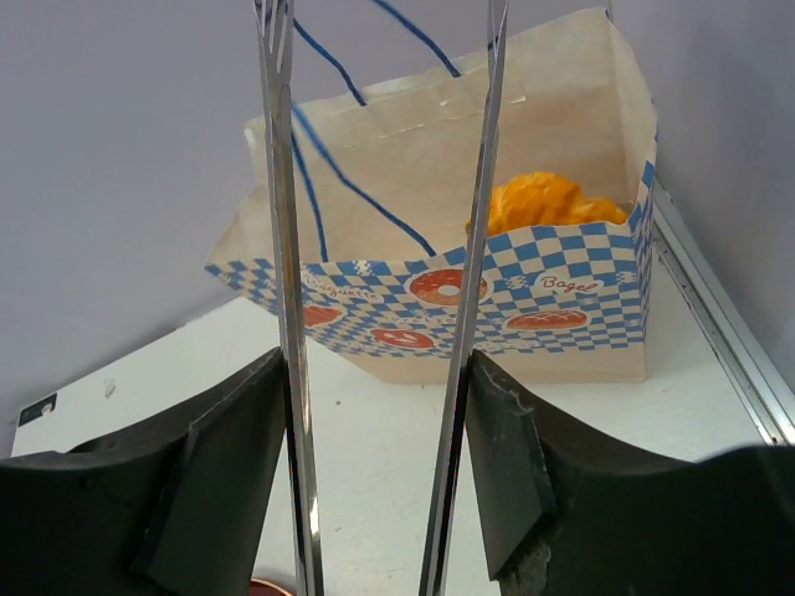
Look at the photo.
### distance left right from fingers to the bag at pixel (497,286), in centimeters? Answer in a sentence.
For the fingers to line up with the bag at pixel (497,286), the hand should shift 6.3 centimeters right.

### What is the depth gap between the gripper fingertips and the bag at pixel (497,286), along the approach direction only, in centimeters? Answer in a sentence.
Moving straight along its axis, the tool tip reaches the level of the bag at pixel (497,286) after 10.5 centimeters.

